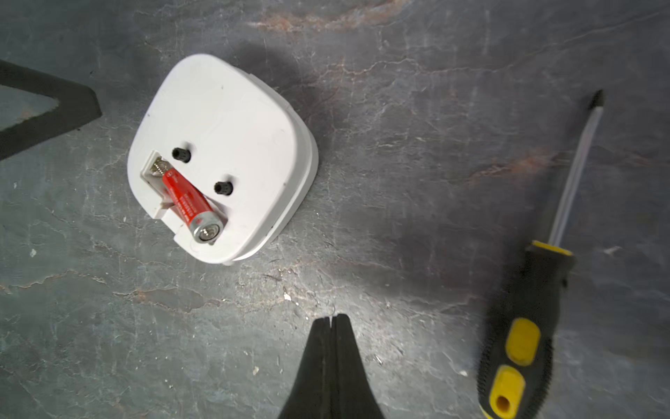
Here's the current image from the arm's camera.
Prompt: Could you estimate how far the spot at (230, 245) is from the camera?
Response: 4.8 in, roughly.

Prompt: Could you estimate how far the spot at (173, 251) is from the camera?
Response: 6.8 in, roughly.

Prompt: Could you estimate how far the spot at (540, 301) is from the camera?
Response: 4.3 in, roughly.

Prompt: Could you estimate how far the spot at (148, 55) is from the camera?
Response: 6.9 in, roughly.

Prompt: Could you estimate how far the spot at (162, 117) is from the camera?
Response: 5.1 in, roughly.

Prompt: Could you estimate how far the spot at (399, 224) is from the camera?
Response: 5.4 in, roughly.

